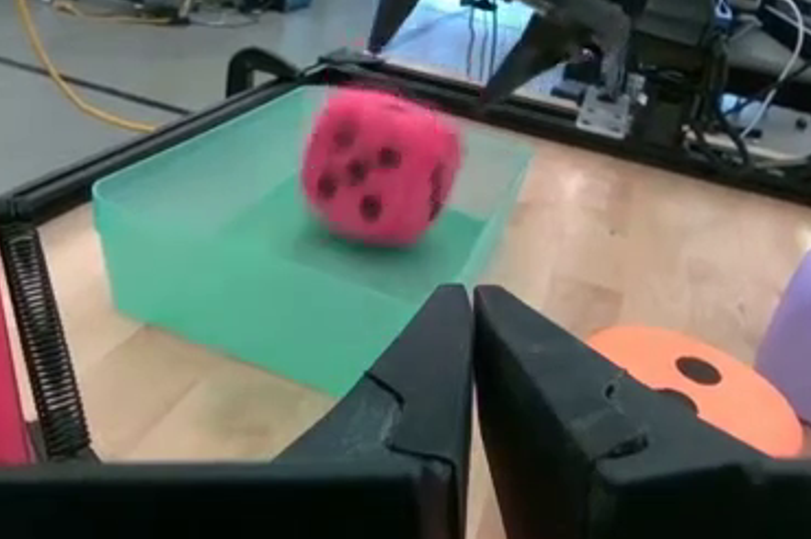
How much does the wrist need to advance for the fingertips to be even with the red die at [382, 167], in inches? Leave out the unit.
13.0
From the jaws, how far left or right is the red die at [382, 167], in inches? Leave out the unit. Count right as positive.
-1.0
